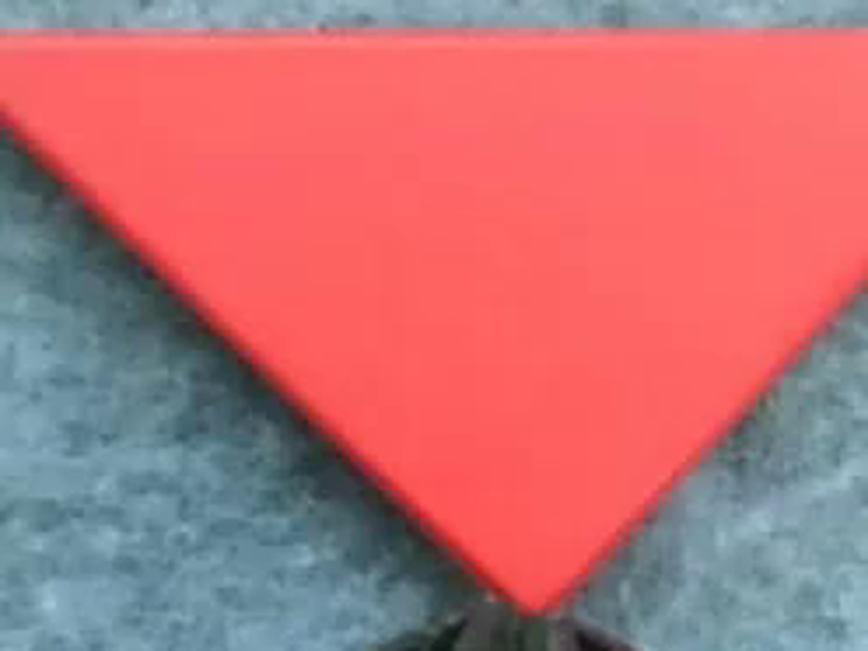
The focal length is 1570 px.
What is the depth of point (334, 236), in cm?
11.6
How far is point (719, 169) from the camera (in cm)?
11.9
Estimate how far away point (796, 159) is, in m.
0.121
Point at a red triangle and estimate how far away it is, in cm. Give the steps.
Pixel: (523, 260)
Edges: (505, 33), (505, 593)
Apparent span = 593 - 33 = 560 px
True span ≈ 4.2 cm
Depth = focal length · true span / apparent span = 1570 · 4.2 / 560 = 11.8 cm
